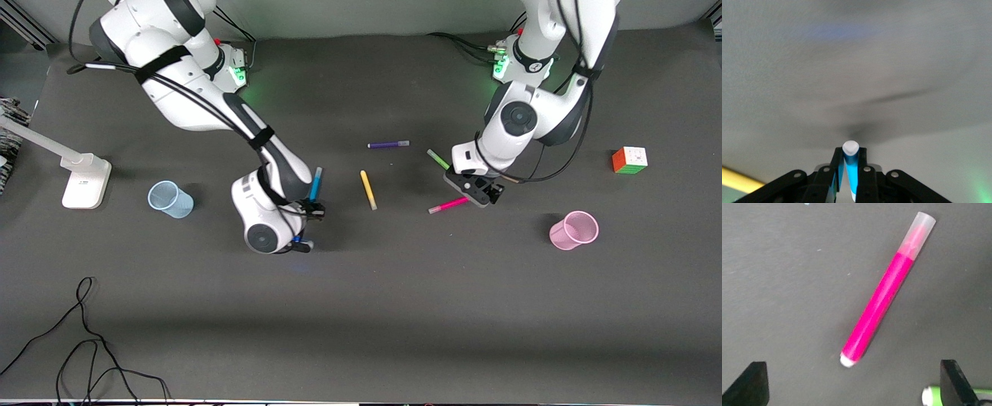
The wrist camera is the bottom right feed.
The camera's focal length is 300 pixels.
1. Tool tip moves 6 inches along its heading. Still short of the pink marker at pixel (887, 291) afterwards? (Y/N)
N
2. Tell me the sideways distance I'd have to cover to line up with the pink marker at pixel (887, 291). Give it in inches.
Right: 0.8 inches
3. How much up or down, in tool terms, separates the jaws' aim from the pink marker at pixel (887, 291) in inches?
Up: 1.5 inches
